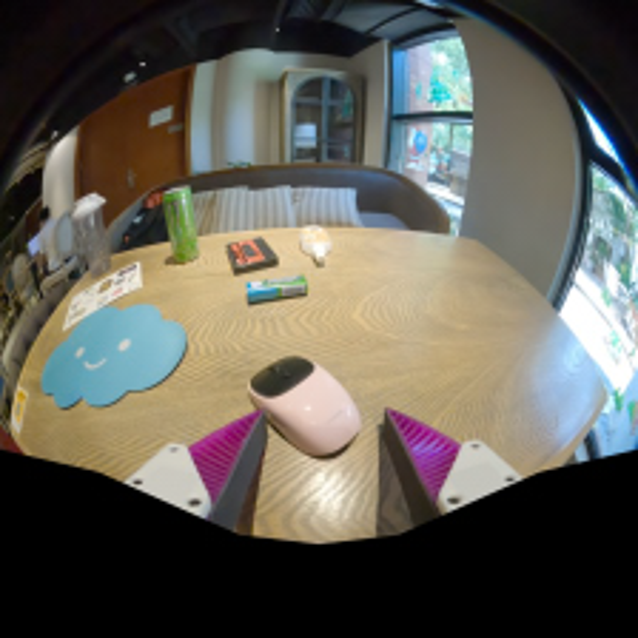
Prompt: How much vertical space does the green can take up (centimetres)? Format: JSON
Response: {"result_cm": 14.1}

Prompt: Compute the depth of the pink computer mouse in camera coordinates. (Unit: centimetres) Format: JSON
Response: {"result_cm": 17.7}

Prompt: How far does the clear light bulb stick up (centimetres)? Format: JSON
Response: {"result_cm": 2.6}

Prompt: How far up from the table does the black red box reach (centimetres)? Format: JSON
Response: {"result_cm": 1.8}

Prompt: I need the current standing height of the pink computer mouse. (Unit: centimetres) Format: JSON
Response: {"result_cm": 3.4}

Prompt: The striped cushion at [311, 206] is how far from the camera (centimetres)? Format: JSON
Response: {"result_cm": 117.0}

